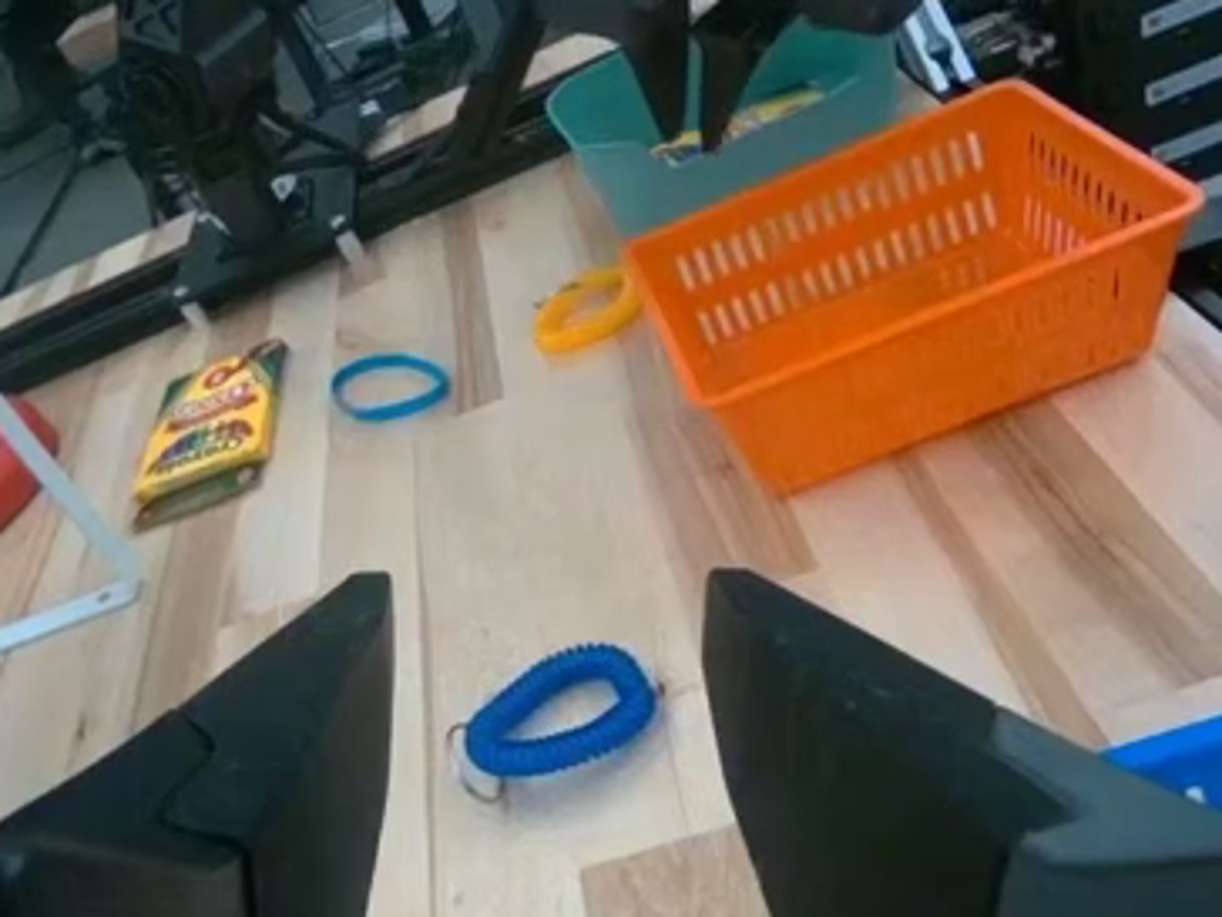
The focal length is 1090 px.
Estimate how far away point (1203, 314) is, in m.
0.345
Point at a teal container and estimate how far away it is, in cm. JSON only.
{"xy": [837, 62], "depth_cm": 52.5}
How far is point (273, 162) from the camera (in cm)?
65.2
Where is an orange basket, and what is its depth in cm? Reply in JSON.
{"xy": [1002, 293], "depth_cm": 30.9}
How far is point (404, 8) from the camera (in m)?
3.035
